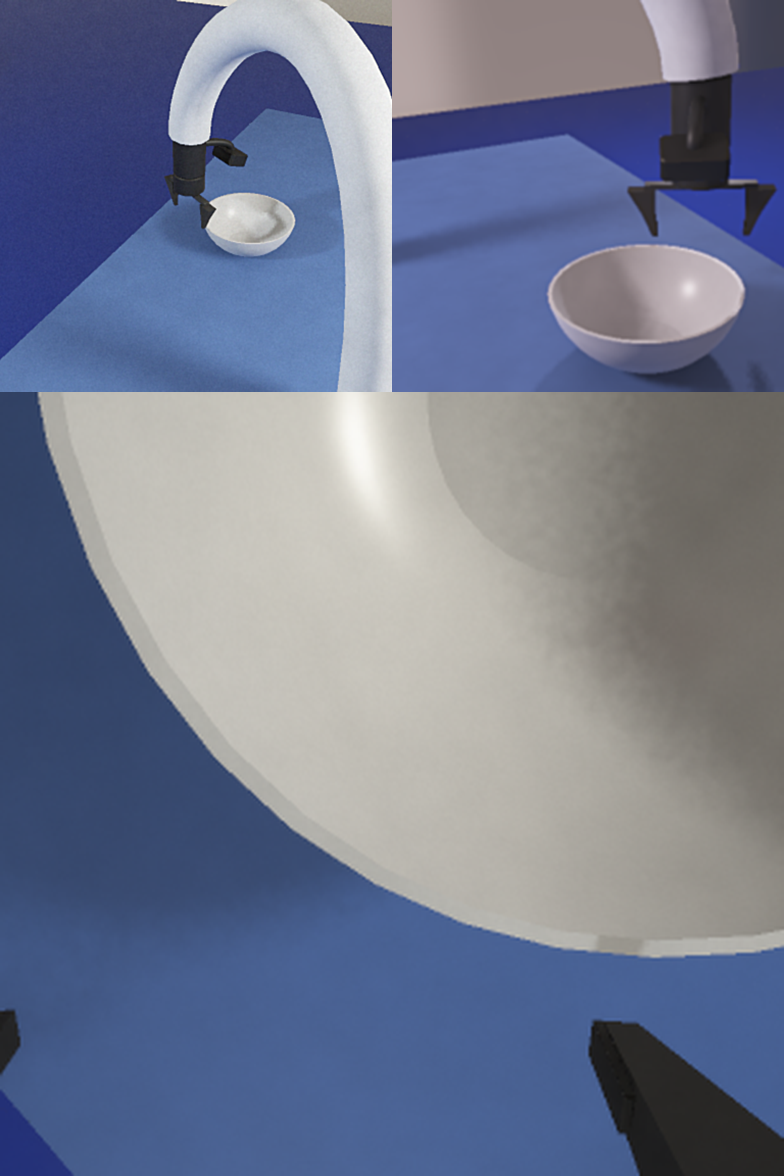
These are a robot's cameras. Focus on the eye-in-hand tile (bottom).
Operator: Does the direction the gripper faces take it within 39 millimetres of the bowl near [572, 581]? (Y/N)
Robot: N
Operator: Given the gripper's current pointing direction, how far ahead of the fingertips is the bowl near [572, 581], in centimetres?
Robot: 6.5 centimetres
